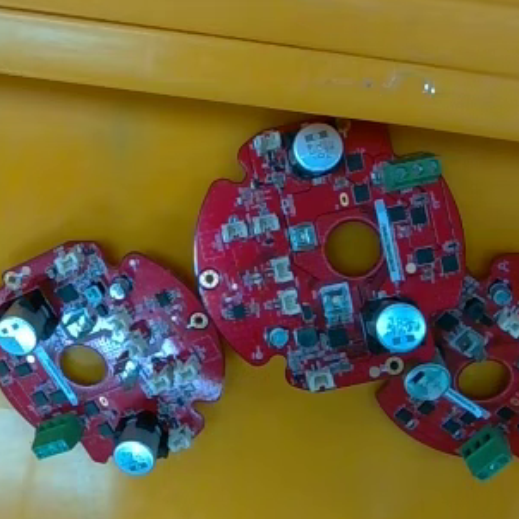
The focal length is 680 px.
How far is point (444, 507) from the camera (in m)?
0.28
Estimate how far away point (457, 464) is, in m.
0.28
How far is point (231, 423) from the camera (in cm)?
27.2
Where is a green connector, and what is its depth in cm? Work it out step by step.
Pixel: (488, 451)
Edges: (468, 466), (506, 439)
Size in the image = √((506 - 468)² + (466 - 439)²) = 47 px
True size ≈ 1.8 cm
Depth = focal length · true size / size in the image = 680 · 1.8 / 47 = 26.0 cm
